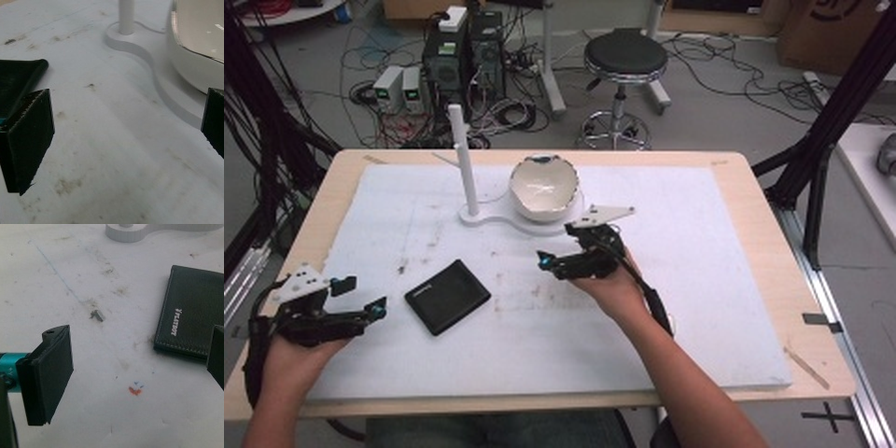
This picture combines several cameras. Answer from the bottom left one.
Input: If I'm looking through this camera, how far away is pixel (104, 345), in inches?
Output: 6.6in
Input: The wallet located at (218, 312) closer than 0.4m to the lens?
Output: yes
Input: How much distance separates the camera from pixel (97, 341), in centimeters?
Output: 17.0cm
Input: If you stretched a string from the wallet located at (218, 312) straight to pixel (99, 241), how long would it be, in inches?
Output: 7.5in
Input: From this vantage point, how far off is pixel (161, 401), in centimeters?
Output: 13.8cm
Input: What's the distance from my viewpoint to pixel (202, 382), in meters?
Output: 0.148m
